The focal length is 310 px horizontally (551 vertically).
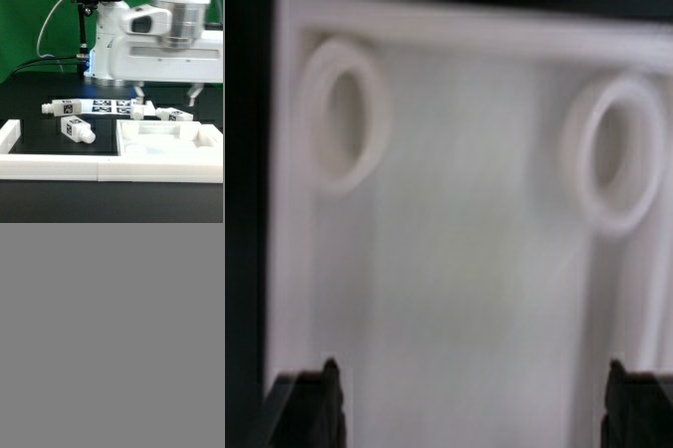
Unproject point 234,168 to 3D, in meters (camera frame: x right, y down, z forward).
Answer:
(-0.110, -0.015, 0.160)

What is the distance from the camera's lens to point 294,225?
163 millimetres

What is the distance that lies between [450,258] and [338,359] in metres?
0.068

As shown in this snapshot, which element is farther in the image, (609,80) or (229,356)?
(229,356)

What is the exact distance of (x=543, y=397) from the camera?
0.552ft

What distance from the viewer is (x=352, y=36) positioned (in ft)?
0.498

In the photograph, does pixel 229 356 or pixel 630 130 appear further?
pixel 229 356

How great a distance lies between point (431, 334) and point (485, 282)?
0.106 ft

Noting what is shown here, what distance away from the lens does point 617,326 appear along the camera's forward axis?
6.41 inches

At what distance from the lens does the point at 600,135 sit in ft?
0.500

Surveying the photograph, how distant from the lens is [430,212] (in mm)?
161

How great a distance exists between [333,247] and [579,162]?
12.5cm

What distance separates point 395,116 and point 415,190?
23 millimetres

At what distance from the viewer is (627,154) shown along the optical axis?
0.152m

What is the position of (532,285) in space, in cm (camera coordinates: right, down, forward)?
(4.1, 1.9, 16.2)

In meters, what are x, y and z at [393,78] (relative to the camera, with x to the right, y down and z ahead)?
(-0.028, -0.039, 0.154)

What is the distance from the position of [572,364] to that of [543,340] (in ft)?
0.054

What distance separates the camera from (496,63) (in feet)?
0.499

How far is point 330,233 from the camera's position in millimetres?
163
